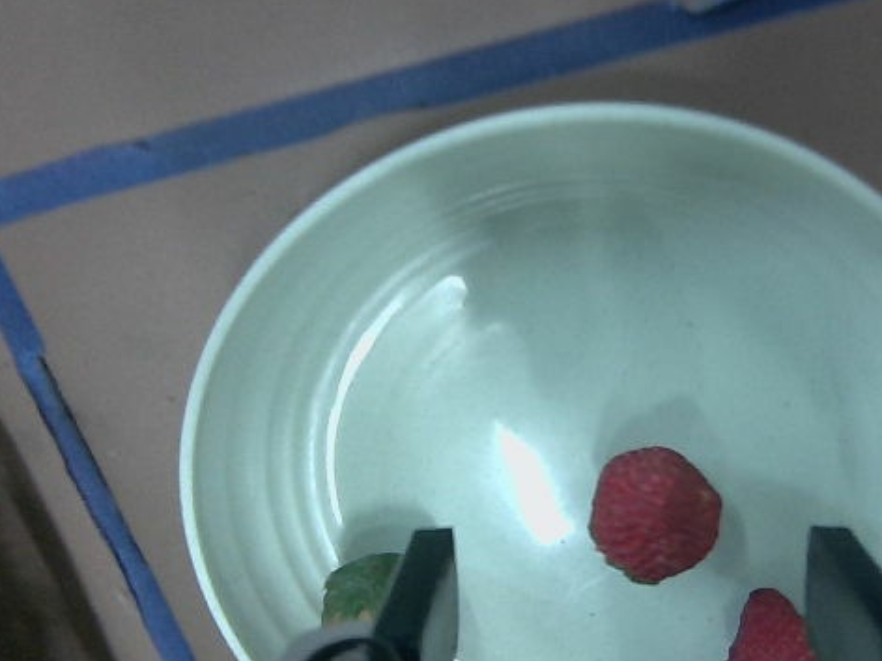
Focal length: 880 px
[INFO] width of the strawberry seen at column 656, row 512 in scene: 3 cm
